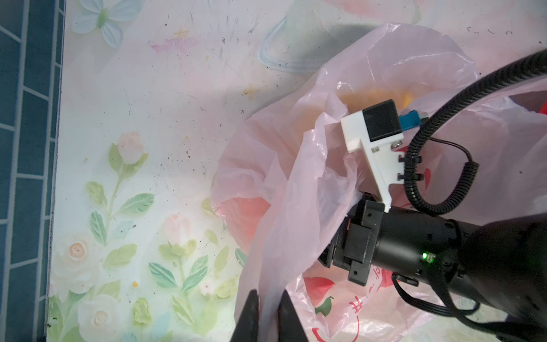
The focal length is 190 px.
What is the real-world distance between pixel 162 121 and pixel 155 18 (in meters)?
0.153

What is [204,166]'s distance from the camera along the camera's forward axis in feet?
0.925

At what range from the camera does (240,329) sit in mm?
69

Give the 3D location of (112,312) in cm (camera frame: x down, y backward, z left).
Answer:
(16.8, -27.6, 22.3)

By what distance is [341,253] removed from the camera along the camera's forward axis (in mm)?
172

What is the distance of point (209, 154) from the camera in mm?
282

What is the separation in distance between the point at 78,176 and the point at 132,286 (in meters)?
0.174

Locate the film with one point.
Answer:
[246,213]

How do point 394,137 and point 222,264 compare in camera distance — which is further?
point 222,264

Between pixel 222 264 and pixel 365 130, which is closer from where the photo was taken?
pixel 365 130

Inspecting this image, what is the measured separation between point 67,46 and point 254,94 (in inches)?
11.86

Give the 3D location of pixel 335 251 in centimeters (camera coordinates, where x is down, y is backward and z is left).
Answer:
(5.4, -17.3, -6.2)

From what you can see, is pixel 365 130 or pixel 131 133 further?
pixel 131 133

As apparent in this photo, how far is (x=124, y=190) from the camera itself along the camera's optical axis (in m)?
0.284

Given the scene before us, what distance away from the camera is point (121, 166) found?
286mm

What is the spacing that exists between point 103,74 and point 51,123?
0.108 metres

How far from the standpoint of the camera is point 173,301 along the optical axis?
27.4 centimetres

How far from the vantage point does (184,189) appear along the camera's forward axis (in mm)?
281
